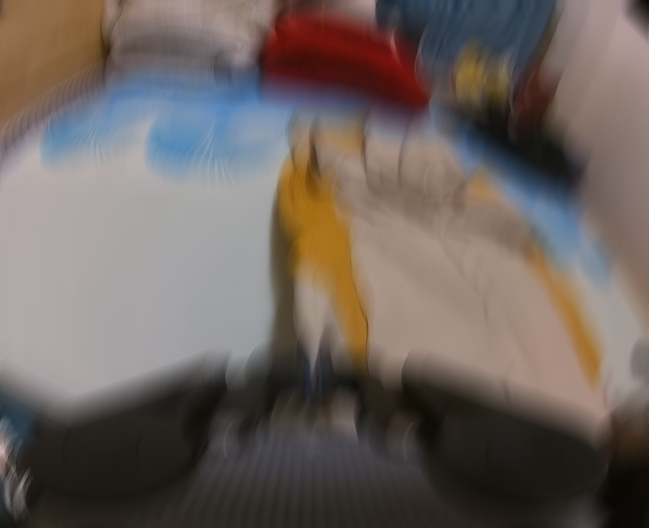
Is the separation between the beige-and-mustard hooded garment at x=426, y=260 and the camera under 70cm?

yes

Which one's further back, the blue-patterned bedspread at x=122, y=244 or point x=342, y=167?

point x=342, y=167

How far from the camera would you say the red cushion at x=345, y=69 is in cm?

76.7

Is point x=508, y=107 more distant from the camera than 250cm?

no

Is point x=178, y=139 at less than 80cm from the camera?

yes

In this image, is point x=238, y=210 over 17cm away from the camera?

yes

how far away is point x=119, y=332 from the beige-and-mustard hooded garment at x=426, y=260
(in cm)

37.5

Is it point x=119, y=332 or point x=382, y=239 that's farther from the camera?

point x=382, y=239

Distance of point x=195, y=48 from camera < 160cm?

yes

